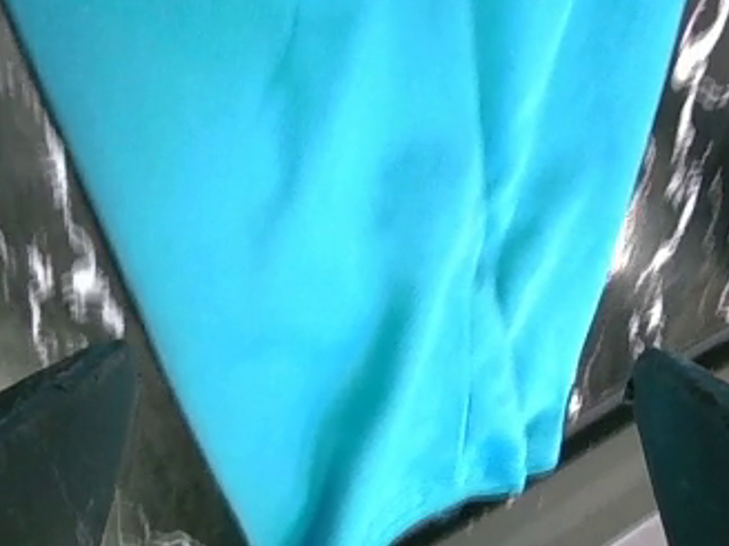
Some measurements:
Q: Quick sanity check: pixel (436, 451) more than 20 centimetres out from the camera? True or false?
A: true
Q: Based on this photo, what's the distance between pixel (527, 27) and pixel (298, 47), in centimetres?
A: 8.1
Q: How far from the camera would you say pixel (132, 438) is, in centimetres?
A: 27.8
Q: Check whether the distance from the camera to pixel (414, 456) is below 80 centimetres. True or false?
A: true
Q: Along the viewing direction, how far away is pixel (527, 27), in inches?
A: 9.7
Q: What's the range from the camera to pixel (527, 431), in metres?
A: 0.382
